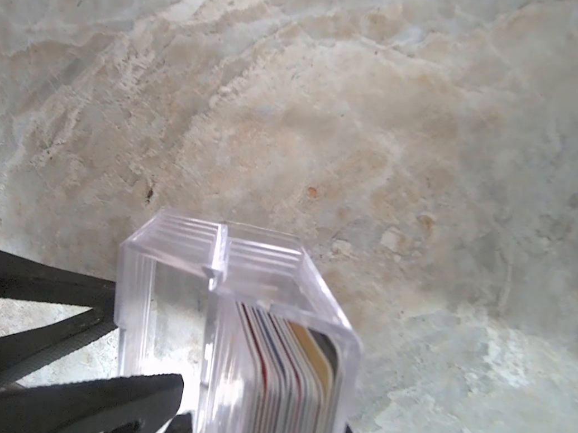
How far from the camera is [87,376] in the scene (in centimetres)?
16.5

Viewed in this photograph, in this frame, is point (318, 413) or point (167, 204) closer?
point (318, 413)

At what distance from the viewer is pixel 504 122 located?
0.12 meters

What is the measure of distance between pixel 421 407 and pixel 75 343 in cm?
12.9

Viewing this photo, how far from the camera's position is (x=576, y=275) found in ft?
0.40

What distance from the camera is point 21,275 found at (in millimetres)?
112

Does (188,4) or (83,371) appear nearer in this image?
(188,4)

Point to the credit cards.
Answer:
(296,394)

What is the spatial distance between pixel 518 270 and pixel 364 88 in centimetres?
7.4

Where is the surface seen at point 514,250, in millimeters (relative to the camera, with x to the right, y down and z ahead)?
(71, 10, 126)

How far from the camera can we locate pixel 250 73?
0.14 meters

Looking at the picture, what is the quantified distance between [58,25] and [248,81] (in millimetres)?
87

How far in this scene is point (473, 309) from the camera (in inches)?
5.12

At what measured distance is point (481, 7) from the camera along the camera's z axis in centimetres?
12.1

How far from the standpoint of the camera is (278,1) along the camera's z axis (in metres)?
0.13

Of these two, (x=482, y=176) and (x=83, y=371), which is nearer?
(x=482, y=176)

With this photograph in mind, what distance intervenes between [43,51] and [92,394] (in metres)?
0.14

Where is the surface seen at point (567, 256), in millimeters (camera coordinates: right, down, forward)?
(85, 12, 123)
